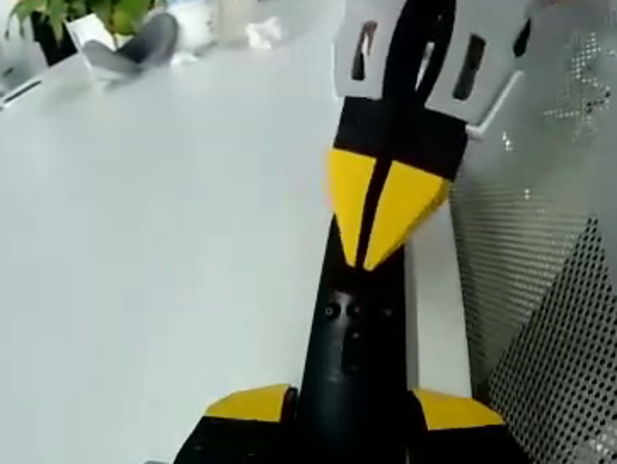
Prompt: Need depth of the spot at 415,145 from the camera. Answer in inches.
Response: 5.0 in

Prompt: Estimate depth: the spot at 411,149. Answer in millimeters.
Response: 128 mm

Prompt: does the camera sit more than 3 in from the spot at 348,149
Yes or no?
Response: yes

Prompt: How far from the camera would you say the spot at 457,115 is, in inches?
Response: 4.6 in

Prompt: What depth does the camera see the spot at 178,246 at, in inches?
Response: 7.9 in

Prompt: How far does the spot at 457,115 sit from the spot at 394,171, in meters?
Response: 0.032 m

